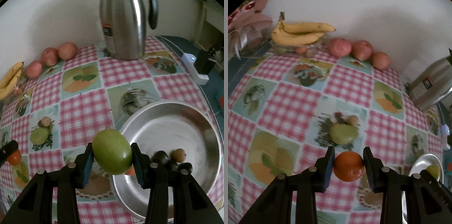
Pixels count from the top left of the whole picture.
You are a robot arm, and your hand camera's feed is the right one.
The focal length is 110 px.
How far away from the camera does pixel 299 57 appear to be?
29.6 cm

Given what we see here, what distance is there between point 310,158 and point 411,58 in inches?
19.10

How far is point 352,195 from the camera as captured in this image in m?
0.160

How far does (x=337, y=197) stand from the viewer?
154mm

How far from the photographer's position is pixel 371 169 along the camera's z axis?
7.1cm

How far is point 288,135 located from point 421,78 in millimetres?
424

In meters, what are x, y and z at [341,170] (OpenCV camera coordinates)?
(0.001, 0.056, 0.092)

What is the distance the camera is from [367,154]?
0.093 metres

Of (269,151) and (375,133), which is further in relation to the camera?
(375,133)

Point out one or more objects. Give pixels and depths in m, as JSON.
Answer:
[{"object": "orange fruit", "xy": [348, 166], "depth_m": 0.093}]

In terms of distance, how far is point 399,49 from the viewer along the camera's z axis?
12.19 inches

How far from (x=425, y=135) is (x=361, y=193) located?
11.25 inches

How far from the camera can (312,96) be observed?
24.2cm

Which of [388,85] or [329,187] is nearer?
[329,187]

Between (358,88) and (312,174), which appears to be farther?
(358,88)

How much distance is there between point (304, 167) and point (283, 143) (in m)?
0.062

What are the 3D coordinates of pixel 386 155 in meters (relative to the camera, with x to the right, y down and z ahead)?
(0.108, 0.100, 0.213)

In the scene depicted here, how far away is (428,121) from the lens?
302 mm
